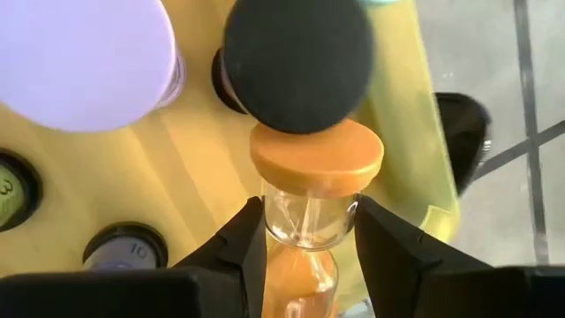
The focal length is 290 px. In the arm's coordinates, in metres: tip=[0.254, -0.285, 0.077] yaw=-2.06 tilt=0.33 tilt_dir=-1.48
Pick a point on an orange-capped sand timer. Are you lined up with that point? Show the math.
Orange-capped sand timer: pixel (311, 191)
Where the gripper would land: (315, 207)
Offset right in the image ≈ -0.013 m
Offset up in the image ≈ 0.016 m
Image right, in the arm's axes = (cos(yaw), sin(yaw)) = (cos(-2.06), sin(-2.06)) = (-0.470, -0.883)
Image up, in the arm's axes = (-sin(yaw), cos(yaw)) = (0.883, -0.470)
Move = offset right × image right + offset up × image up = -0.013 × (-0.470, -0.883) + 0.016 × (0.883, -0.470) = (0.020, 0.004) m
Target = tip + move = (0.254, -0.285) + (0.020, 0.004) = (0.274, -0.281) m
Length of the move = √(0.020² + 0.004²) = 0.02040 m
Lined up (within 0.02 m)? 0.02040 ≥ 0.02, so no
